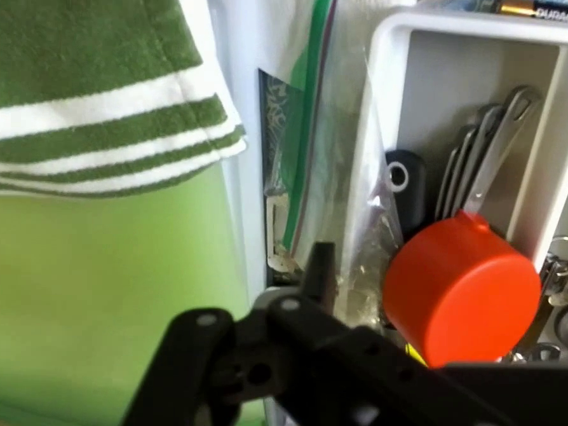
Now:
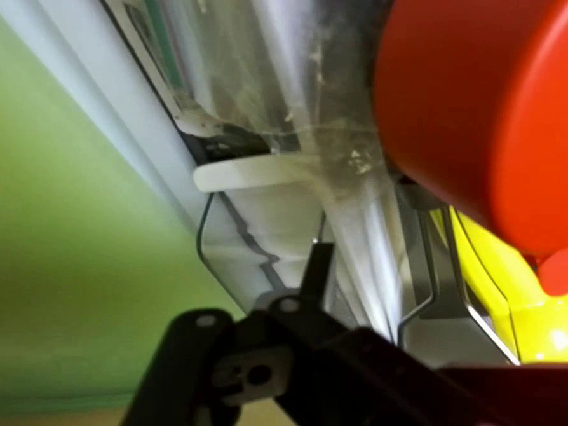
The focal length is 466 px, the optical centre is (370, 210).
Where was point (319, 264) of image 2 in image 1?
on the gripper
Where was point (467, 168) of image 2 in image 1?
[417, 326]
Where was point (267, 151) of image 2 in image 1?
hidden
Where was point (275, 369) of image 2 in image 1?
on the gripper
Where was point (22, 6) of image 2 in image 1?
[236, 200]
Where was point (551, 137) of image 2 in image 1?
[452, 322]
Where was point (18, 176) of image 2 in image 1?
[185, 269]
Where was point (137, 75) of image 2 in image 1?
[262, 234]
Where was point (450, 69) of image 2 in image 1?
[419, 285]
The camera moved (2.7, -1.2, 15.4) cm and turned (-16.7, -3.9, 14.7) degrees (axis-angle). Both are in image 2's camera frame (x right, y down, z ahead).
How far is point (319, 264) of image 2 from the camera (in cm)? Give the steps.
In image 1: it moves with the camera, so can't triangulate
Depth by eye ≈ 13.9 cm
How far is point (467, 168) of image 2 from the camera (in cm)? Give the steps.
In image 1: (417, 326)
Lens distortion: small
Corrected for the turn = (417, 326) rotated by (16.7, 3.9, -14.7) degrees = (458, 170)
Shift in x = 458 - 467 = -9 px, too small to triangulate
Depth by eye ≈ 10.6 cm
